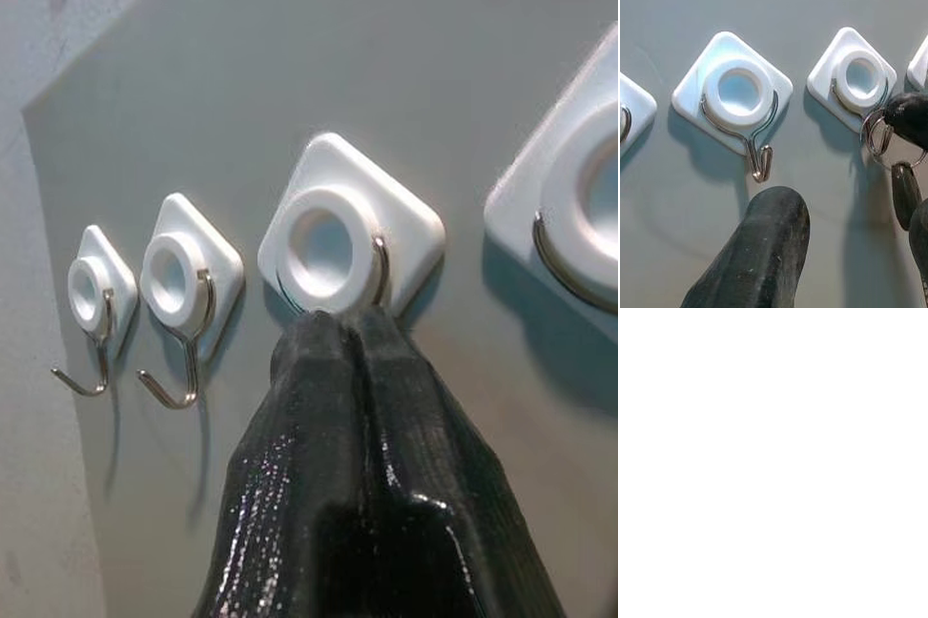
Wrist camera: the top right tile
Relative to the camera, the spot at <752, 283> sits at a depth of 2.4 inches.
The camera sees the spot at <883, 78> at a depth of 7.8 inches.
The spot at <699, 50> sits 6.7 inches from the camera.
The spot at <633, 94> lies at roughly 6.1 inches from the camera.
